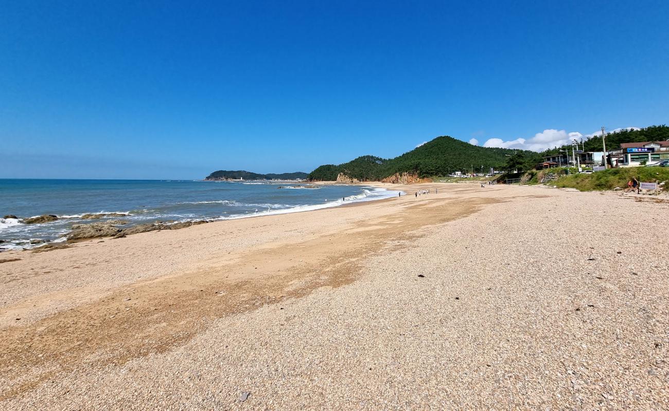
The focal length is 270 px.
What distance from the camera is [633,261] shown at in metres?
5.48

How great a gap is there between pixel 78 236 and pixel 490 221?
22.0 m

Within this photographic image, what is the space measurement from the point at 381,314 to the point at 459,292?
5.35ft

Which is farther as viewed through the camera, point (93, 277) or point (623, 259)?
point (93, 277)

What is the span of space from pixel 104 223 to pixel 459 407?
26.2 m

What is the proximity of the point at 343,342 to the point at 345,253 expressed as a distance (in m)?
5.07

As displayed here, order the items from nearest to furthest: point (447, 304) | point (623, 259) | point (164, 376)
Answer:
point (164, 376), point (447, 304), point (623, 259)

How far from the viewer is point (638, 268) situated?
507 centimetres

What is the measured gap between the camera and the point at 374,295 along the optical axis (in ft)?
17.0

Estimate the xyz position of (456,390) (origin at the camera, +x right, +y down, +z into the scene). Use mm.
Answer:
(1210, 1832, 2715)

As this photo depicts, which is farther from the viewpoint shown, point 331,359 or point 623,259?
point 623,259

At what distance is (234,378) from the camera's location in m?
3.15

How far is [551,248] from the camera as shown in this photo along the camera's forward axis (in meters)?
6.98

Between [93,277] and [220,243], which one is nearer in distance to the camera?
[93,277]

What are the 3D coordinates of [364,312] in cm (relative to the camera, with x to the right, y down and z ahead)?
(49, 177, 454)

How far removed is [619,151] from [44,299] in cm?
8957

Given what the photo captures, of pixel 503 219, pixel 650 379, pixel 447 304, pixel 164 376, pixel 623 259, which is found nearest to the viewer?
pixel 650 379

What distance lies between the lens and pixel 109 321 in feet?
16.2

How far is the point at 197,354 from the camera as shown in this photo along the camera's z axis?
371 cm

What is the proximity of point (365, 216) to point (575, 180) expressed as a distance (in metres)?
25.8

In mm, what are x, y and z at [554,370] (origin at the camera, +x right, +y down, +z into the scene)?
(2256, 1692, 2812)

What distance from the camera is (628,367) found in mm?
2713

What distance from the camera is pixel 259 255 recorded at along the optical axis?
9375mm
